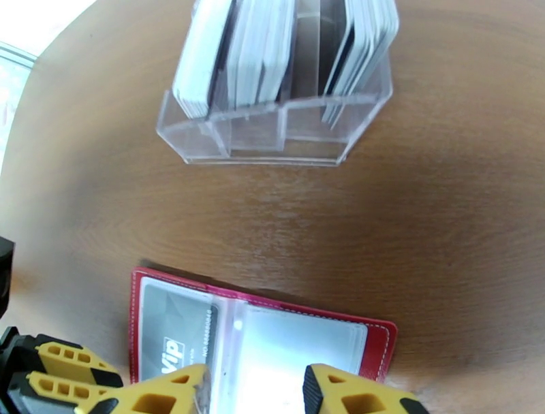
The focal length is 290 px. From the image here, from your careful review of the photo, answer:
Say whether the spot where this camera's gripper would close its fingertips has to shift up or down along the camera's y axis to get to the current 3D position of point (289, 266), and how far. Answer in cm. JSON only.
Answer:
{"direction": "up", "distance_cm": 2.8}

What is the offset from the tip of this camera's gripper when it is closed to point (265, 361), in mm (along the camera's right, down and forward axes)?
(-4, 22, 48)

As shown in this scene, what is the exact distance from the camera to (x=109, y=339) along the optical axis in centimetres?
19.0

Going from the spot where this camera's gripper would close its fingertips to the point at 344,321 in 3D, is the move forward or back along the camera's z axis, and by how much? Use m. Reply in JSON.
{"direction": "forward", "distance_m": 0.037}

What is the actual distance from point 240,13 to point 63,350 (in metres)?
0.21

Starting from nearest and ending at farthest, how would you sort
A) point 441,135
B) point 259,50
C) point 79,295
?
point 259,50, point 441,135, point 79,295

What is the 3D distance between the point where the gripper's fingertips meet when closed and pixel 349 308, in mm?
55

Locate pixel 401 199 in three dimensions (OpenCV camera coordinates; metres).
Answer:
(0.063, -0.012, 0.125)

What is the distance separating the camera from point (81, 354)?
0.14 m

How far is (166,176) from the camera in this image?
17.5cm

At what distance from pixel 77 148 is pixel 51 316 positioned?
0.600 ft

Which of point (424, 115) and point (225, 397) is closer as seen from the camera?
point (424, 115)

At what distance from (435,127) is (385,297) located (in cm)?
8.8

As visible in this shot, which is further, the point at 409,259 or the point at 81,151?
the point at 81,151

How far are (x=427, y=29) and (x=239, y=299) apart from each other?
0.20 m

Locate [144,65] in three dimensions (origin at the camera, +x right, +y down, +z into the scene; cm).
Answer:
(-10.6, -13.7, 19.9)

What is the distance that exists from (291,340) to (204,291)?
5.5 centimetres

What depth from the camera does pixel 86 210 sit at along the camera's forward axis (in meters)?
0.21

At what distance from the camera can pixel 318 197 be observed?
140 mm

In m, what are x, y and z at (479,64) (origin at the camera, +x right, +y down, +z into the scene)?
(0.123, -0.093, 0.107)

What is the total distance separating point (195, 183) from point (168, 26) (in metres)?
0.16

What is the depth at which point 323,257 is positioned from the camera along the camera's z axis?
5.37 inches

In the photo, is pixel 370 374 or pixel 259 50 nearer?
pixel 259 50

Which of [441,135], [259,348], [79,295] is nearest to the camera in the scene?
[441,135]

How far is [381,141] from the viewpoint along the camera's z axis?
129 mm

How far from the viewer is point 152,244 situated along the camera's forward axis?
17.6cm

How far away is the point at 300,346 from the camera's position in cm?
13.3
